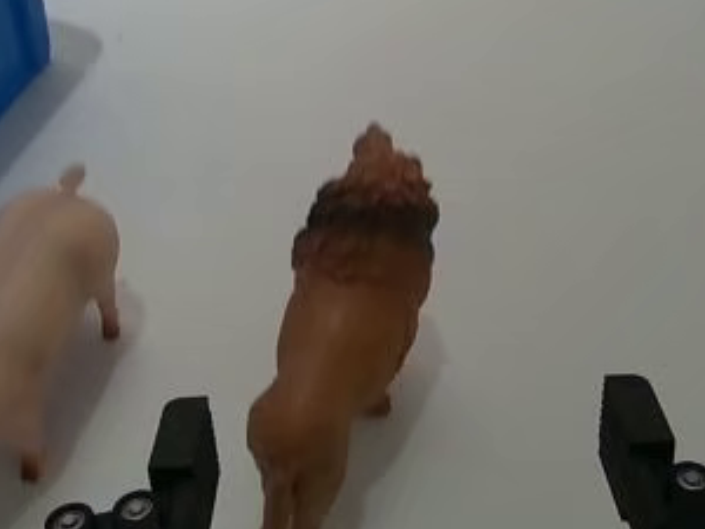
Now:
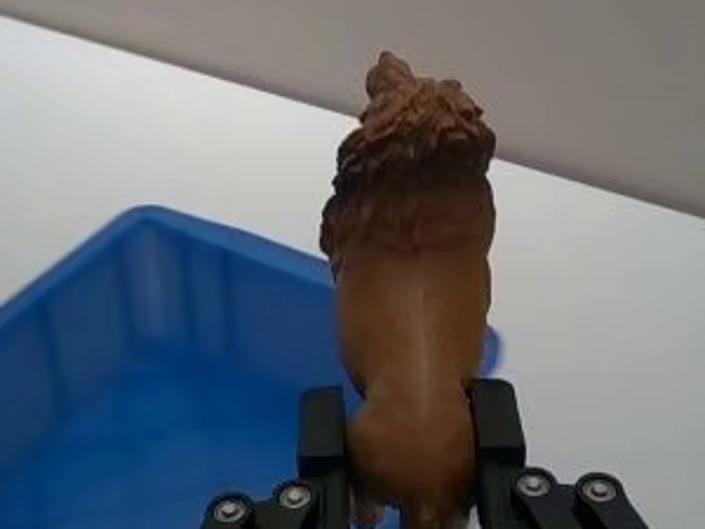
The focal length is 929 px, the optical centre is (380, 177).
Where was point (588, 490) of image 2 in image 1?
on the gripper
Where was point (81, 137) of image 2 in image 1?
out of view
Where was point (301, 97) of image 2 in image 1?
out of view
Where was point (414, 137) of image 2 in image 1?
moved
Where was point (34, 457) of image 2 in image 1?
out of view
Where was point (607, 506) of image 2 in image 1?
on the gripper
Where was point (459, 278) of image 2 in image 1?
moved
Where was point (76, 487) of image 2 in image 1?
out of view
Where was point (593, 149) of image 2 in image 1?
out of view
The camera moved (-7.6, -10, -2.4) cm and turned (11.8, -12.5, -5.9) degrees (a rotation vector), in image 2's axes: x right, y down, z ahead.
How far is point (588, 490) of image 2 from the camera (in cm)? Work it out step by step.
In image 1: it moves with the camera, so can't triangulate
Estimated depth ≈ 14.7 cm
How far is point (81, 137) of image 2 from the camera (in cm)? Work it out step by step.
In image 1: out of view, so can't triangulate
Estimated depth ≈ 58.5 cm
